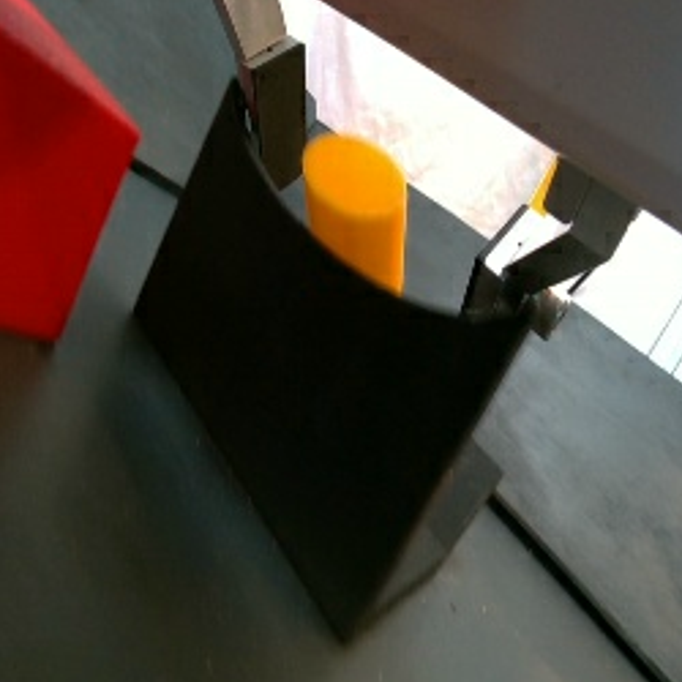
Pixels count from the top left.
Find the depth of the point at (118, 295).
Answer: 16.3 centimetres
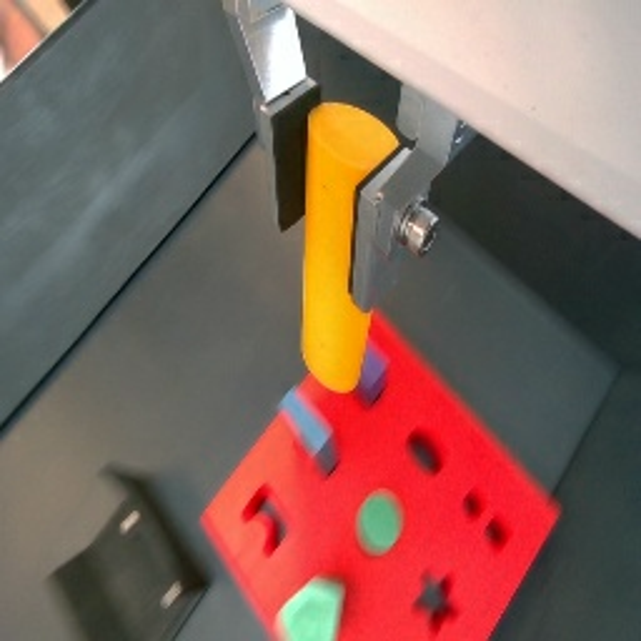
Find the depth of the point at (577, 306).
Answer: 41.3 centimetres
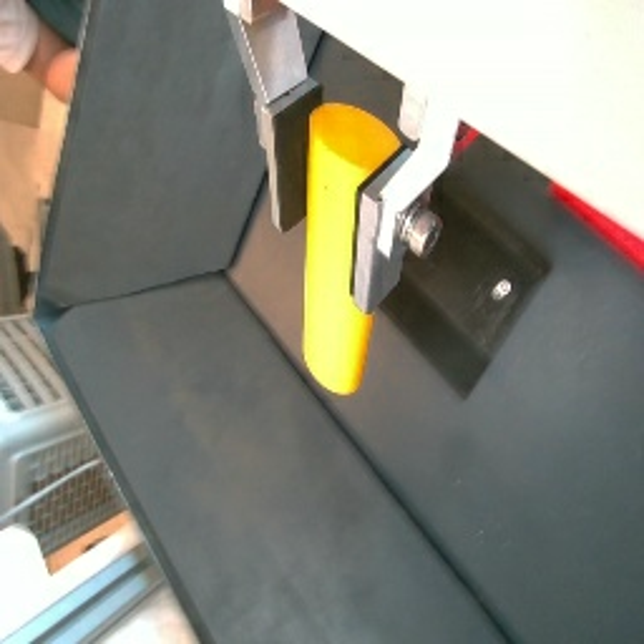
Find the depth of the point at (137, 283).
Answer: 50.3 centimetres
